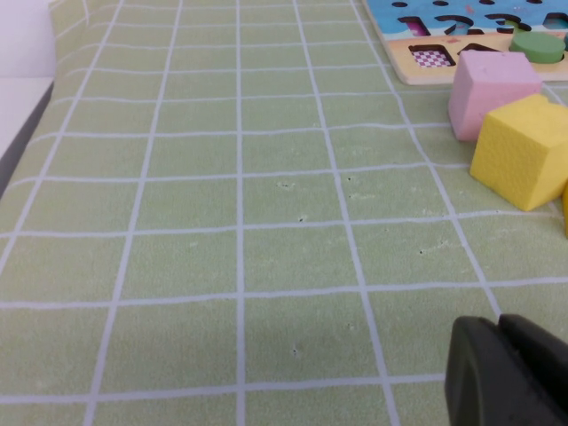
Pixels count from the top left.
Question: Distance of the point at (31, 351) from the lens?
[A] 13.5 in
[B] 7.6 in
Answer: [B]

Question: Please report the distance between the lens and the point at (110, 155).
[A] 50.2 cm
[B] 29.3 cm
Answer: [B]

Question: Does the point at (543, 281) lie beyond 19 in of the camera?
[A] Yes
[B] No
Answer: [B]

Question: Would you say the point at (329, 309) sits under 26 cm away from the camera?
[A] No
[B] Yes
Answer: [B]

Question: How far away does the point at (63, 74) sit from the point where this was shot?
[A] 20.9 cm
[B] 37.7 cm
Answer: [B]

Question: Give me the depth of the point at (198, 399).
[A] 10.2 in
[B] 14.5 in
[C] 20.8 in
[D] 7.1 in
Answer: [D]

